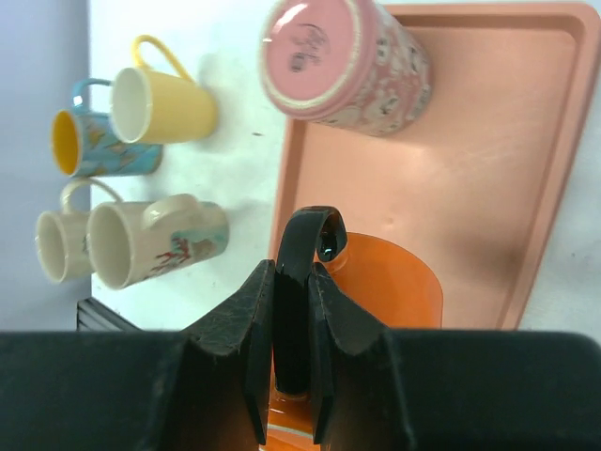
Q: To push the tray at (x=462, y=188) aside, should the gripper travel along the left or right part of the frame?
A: Right
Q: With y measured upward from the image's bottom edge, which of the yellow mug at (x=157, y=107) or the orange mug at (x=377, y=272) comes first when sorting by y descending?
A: The yellow mug
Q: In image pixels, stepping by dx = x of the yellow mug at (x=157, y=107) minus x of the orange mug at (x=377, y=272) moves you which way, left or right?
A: Left
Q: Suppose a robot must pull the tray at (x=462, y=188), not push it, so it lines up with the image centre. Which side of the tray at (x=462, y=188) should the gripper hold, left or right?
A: Left
